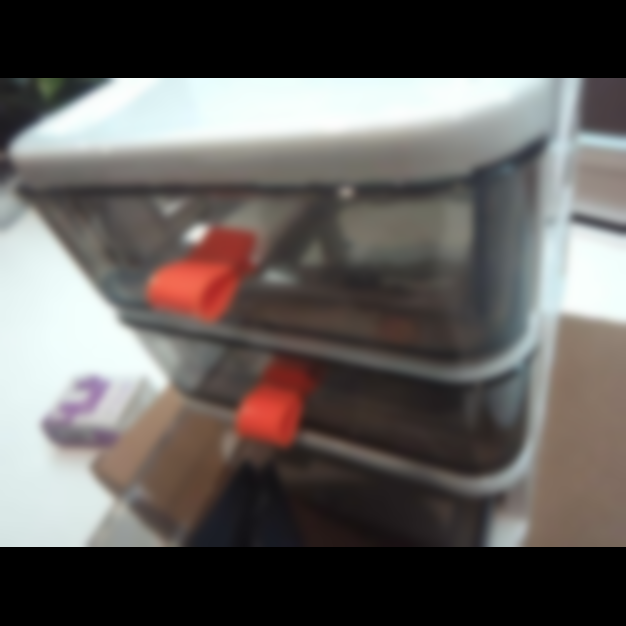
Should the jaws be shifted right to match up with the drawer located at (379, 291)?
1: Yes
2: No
1
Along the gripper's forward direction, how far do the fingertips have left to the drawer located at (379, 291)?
1.9 centimetres
